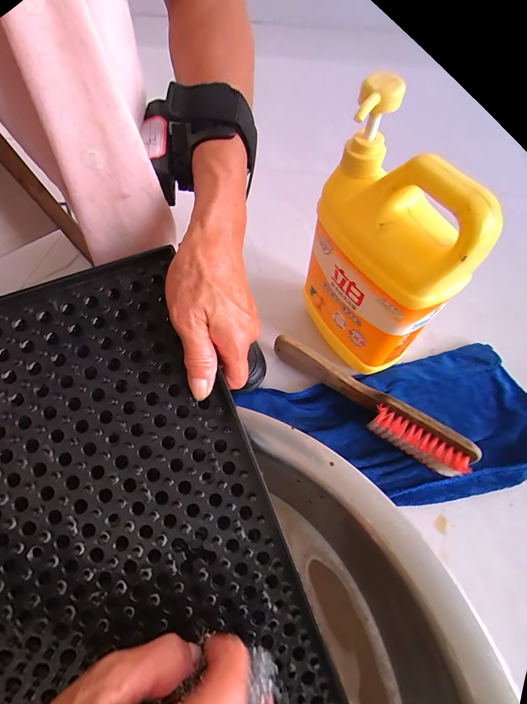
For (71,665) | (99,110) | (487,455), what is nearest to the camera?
(99,110)

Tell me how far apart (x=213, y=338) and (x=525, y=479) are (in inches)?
13.80

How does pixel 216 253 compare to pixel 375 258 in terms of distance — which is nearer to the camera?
pixel 216 253

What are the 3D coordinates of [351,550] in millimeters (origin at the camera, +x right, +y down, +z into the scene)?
(69, 156, 234)

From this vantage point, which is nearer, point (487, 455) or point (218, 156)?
point (218, 156)

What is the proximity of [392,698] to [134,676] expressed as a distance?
0.185m

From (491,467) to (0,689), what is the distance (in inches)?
16.65

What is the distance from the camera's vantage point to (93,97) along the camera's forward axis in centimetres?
15.4

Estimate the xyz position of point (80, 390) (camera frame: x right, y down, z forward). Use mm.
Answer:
(-125, 26, 203)

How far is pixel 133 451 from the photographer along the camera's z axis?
0.202 meters

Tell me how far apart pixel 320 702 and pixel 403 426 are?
213 millimetres

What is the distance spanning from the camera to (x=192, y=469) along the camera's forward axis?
20.5 cm

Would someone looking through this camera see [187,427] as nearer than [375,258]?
Yes

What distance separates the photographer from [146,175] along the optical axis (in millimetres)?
196

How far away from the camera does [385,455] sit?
1.063ft

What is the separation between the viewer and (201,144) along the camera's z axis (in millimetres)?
195

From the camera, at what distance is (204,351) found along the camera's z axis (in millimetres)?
195

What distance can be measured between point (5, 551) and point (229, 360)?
0.184 m

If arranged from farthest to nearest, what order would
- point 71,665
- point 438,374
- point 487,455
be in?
1. point 438,374
2. point 487,455
3. point 71,665

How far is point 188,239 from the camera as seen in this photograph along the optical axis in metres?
0.187

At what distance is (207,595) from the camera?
19.5 cm

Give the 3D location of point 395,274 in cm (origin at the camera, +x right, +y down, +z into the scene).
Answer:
(10.0, -5.9, 22.6)

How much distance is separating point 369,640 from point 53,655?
0.214 metres
